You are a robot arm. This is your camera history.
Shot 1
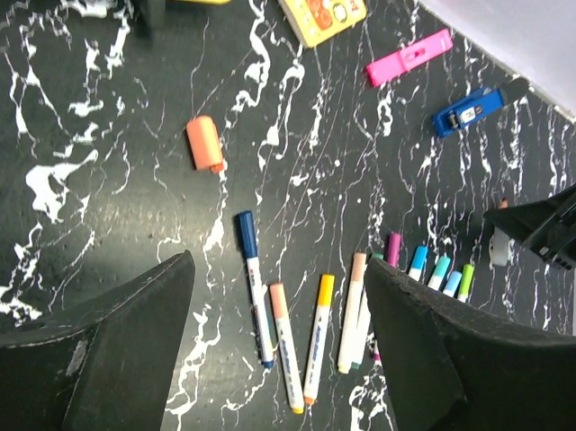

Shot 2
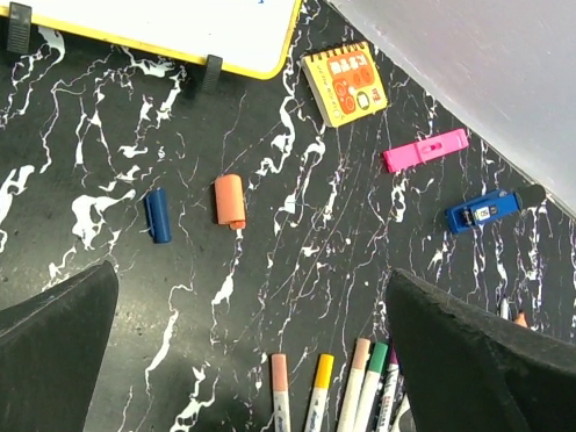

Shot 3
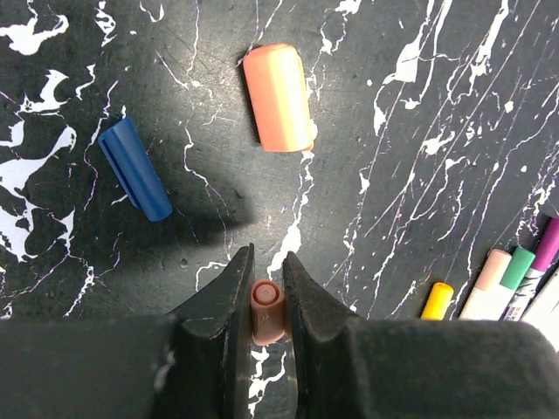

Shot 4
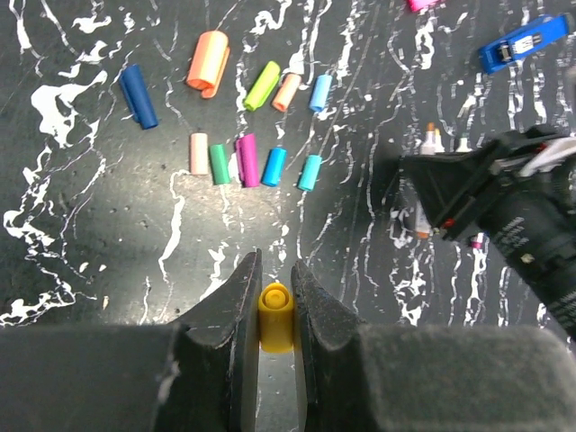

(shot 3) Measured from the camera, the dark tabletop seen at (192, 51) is 0.133 m away.
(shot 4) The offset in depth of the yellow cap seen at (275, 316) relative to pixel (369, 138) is -0.222 m.
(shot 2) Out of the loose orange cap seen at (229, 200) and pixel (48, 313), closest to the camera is pixel (48, 313).
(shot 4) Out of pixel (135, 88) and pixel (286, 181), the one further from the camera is pixel (286, 181).
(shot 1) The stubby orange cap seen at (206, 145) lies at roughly 0.279 m from the camera.
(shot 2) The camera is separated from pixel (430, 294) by 0.117 m.
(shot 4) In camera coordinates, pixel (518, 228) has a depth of 0.243 m.
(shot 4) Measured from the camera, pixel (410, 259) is 0.370 m away.
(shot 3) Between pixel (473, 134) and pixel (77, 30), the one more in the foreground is pixel (77, 30).
